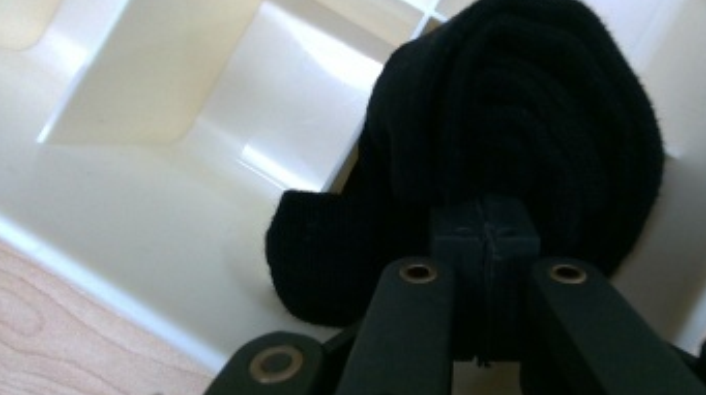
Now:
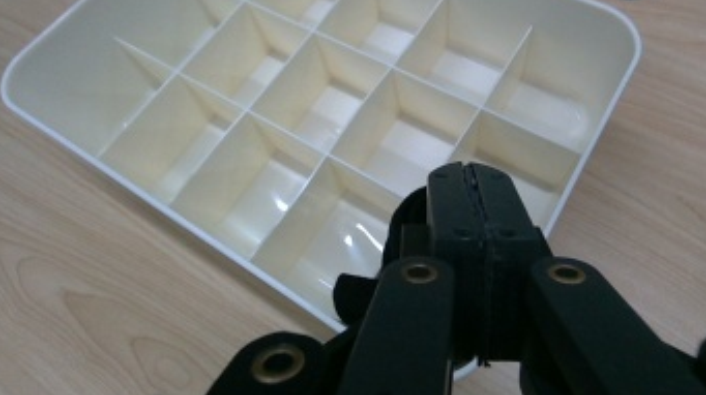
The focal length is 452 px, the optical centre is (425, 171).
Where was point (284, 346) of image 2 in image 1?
on the gripper
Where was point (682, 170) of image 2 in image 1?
out of view
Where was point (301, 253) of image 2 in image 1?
[196, 108]
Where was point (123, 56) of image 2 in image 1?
out of view
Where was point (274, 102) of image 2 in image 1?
out of view
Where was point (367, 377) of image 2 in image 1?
on the gripper
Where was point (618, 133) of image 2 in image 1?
out of view
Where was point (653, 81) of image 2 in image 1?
out of view
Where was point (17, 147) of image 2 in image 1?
out of view
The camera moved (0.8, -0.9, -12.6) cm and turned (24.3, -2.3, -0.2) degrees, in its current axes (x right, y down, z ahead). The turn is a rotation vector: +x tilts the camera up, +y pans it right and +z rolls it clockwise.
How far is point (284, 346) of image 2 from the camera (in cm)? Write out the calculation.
Same point in image 1: it moves with the camera, so can't triangulate
Depth: about 5.9 cm
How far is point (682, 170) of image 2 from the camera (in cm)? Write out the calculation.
Same point in image 1: out of view, so can't triangulate
Depth: about 26.8 cm
